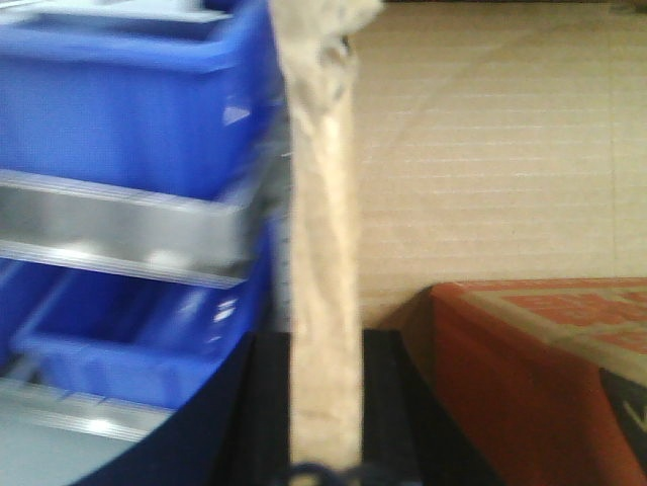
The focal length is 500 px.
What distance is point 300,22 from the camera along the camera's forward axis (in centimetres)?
7.6

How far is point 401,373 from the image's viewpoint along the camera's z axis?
0.341ft

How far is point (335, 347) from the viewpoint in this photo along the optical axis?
8.5 cm

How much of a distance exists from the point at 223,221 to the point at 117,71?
0.535 feet

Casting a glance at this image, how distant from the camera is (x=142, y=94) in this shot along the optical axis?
0.445 metres

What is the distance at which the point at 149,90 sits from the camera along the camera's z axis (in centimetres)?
44.1

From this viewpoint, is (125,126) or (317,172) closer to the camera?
(317,172)

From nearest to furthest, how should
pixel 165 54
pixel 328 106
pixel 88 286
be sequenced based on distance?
pixel 328 106, pixel 165 54, pixel 88 286

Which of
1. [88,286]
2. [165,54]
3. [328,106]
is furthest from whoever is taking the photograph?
[88,286]

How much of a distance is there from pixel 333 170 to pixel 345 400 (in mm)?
39

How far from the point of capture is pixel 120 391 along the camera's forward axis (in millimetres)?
911

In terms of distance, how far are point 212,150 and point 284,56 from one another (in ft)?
1.383

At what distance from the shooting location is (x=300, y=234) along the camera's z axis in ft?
0.274

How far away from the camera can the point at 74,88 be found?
0.448 m

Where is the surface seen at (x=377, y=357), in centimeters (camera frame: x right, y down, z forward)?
(1.4, 3.0, 10.9)

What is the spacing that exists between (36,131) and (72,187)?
0.205 feet

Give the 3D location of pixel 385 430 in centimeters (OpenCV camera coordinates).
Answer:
(1.3, 3.6, 8.7)

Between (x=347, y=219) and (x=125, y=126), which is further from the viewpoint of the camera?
(x=125, y=126)

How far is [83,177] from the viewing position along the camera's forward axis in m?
0.511

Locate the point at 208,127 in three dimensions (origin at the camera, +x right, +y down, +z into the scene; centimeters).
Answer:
(-9.7, -8.7, 46.9)

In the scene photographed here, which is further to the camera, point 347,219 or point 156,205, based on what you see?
point 156,205

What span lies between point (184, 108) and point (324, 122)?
39.8cm

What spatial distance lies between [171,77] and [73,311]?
653 mm
